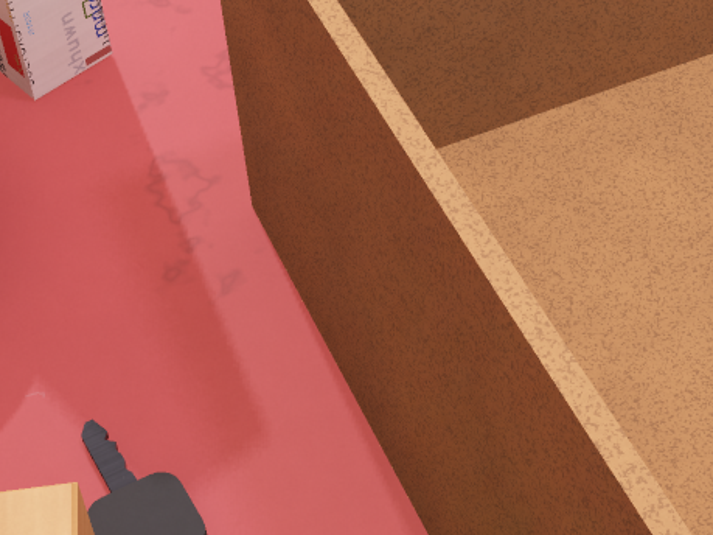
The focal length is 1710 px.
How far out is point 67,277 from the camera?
0.443 meters

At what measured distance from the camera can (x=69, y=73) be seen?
0.491 m

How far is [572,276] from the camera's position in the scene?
1.406ft

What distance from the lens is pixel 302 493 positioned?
0.394 m

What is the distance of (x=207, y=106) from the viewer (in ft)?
1.583

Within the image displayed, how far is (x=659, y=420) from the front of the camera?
398 mm

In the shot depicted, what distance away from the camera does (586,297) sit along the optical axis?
0.424 metres
